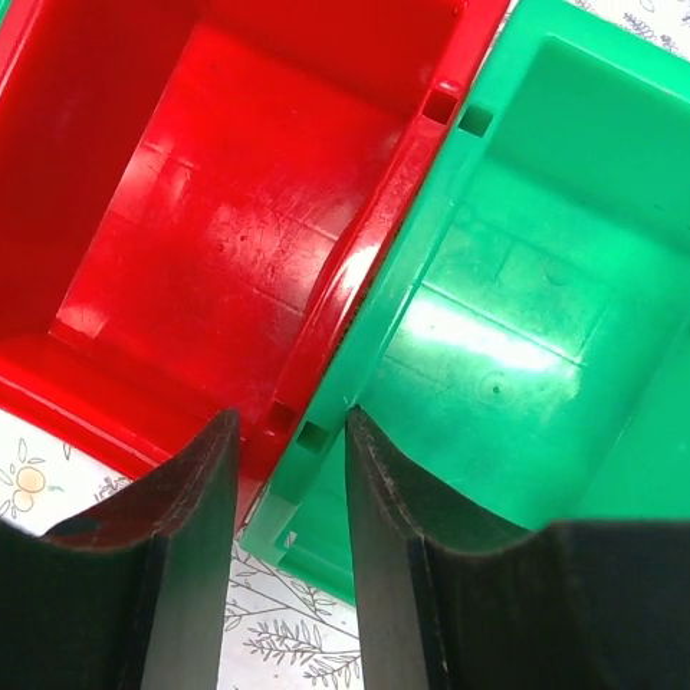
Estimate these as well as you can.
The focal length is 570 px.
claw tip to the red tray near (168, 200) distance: 12.0 centimetres
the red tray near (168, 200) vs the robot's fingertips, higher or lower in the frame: Higher
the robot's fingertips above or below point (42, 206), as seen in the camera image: Below
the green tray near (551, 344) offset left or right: Right 9.7 centimetres
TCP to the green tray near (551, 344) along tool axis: 5.9 centimetres
